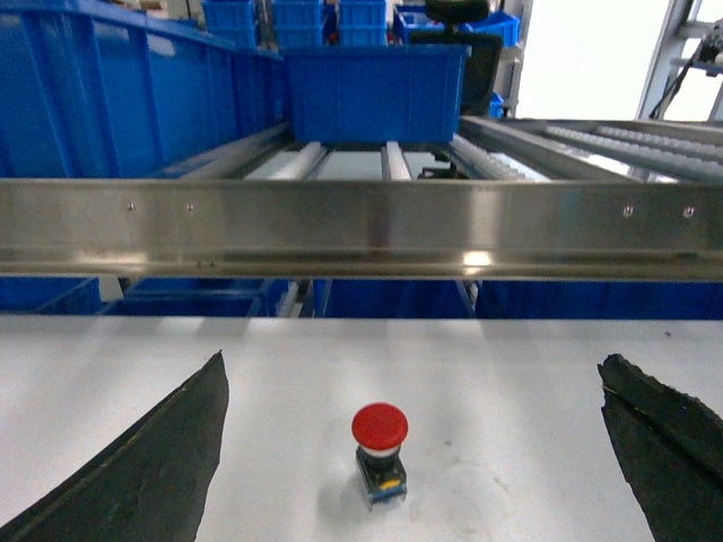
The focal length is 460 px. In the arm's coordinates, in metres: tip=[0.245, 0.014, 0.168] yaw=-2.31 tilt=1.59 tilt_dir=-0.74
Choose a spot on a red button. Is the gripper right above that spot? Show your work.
Red button: at (381, 446)
Where the gripper would land: below the picture
Offset right in the picture ≈ 0.000 m
Offset up in the picture ≈ 0.128 m
Picture right, in the arm's axes = (cos(yaw), sin(yaw)) = (cos(-2.31), sin(-2.31)) = (-0.674, -0.739)
Picture up, in the arm's axes = (-sin(yaw), cos(yaw)) = (0.739, -0.674)
Move = offset right × picture right + offset up × picture up = 0.000 × (-0.674, -0.739) + 0.128 × (0.739, -0.674) = (0.095, -0.086) m
Goal = tip + move = (0.245, 0.014) + (0.095, -0.086) = (0.340, -0.072) m
Length of the move = √(0.095² + (-0.086)²) = 0.128 m
Lined up (within 0.02 m)? 0.128 ≥ 0.02, so no
